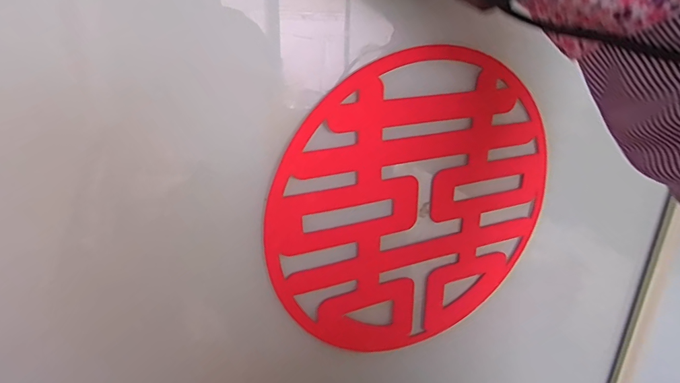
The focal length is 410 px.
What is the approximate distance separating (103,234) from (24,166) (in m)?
0.082

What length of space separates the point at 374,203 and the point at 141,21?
0.739 feet

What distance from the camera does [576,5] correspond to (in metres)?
0.211

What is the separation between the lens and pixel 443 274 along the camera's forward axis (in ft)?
1.269

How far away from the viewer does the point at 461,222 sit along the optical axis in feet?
1.217

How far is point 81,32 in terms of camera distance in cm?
29.6

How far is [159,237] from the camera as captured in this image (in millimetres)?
393

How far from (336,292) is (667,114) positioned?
0.820 ft

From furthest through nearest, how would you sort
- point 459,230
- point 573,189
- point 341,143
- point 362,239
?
point 573,189 → point 459,230 → point 362,239 → point 341,143

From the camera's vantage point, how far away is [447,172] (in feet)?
1.143

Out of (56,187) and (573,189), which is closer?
(56,187)

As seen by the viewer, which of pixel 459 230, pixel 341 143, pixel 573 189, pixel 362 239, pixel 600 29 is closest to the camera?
pixel 600 29

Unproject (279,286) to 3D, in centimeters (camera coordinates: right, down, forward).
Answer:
(-4.7, 7.4, 31.8)

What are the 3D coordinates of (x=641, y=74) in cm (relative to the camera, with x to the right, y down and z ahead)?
(16.4, -6.4, 22.4)

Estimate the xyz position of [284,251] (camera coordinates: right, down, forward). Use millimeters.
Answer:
(-42, 45, 309)

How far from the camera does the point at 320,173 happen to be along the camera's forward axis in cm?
30.0

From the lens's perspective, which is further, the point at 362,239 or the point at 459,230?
the point at 459,230

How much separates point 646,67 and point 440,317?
26.9cm

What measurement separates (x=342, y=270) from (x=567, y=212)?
37.6 centimetres

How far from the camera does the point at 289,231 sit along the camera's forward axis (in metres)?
0.305

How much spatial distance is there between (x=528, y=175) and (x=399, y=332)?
0.188 meters

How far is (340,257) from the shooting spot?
334mm

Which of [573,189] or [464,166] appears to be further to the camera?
[573,189]
